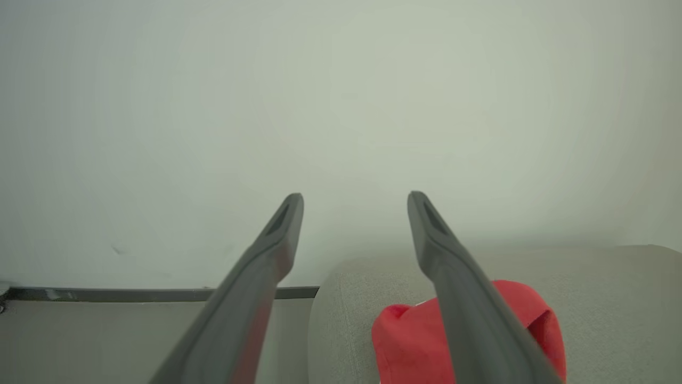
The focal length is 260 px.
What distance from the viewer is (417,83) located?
1.808 feet

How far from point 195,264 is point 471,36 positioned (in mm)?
855

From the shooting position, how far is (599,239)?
909 millimetres

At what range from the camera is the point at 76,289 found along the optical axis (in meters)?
0.711

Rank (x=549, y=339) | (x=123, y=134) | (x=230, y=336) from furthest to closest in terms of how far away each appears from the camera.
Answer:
1. (x=123, y=134)
2. (x=549, y=339)
3. (x=230, y=336)

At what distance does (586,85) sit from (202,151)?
2.927ft

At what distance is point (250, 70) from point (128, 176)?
0.363 m

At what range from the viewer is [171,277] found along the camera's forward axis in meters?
0.740

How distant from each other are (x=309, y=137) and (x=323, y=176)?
0.322ft

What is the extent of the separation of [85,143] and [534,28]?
949 millimetres

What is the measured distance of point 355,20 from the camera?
0.478 meters

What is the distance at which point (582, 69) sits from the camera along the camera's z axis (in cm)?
57.5

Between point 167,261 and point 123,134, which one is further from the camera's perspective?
point 167,261

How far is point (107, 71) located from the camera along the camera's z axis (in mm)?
468

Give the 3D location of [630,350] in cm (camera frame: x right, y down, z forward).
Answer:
(46.3, 22.3, 39.6)

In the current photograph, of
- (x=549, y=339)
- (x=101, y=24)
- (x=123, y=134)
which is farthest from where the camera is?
(x=123, y=134)

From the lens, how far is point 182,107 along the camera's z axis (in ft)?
1.700

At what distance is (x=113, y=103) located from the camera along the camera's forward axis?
0.497 meters

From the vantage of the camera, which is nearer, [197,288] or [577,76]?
[577,76]

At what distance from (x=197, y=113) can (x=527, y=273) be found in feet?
2.434

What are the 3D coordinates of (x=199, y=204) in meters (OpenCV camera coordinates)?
(-0.344, -0.018, 0.632)

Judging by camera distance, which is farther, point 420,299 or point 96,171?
point 96,171

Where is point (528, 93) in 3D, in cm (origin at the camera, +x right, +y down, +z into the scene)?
(42.4, -26.9, 59.1)
